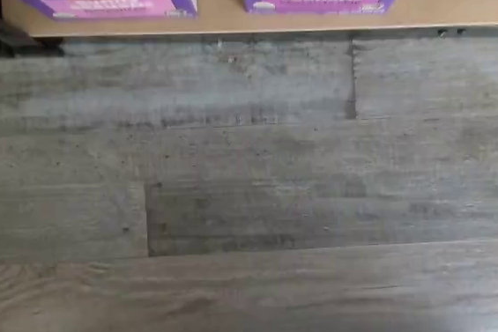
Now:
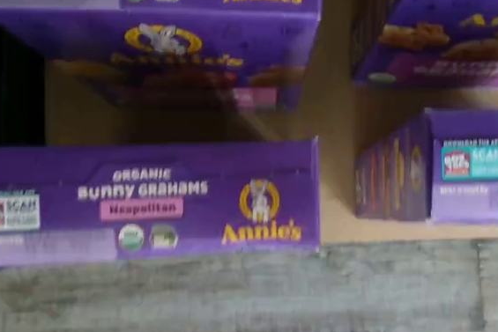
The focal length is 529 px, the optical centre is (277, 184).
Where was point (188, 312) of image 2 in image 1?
[122, 104]
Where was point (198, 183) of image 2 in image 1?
out of view
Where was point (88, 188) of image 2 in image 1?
out of view
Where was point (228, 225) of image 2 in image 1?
out of view
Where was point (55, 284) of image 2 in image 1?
[14, 81]
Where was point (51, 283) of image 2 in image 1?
[11, 80]
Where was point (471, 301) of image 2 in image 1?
[346, 96]
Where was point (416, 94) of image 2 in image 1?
out of view
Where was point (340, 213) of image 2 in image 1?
[234, 7]
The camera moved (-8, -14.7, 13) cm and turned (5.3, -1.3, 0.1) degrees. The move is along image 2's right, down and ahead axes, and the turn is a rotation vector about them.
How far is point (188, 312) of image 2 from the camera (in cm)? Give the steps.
Same point in image 1: (122, 104)
Lens distortion: small
Corrected for the turn = (122, 104) rotated by (-5.3, 1.3, -0.1) degrees = (136, 154)
Disparity in y = 154 - 312 = -158 px
Pixels from centre = 154 - 184 = -30 px
Depth = (focal length × move down - pixels from centre × move ahead) / disparity = (529 × (-14.7) - (-30) × 13) / (-158) = (-7776.3 - (-390)) / (-158) = -7386.3 / (-158) = 46.7 cm
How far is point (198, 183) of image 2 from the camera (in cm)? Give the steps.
Same point in image 1: out of view, so can't triangulate
Estimated depth ≈ 20.6 cm
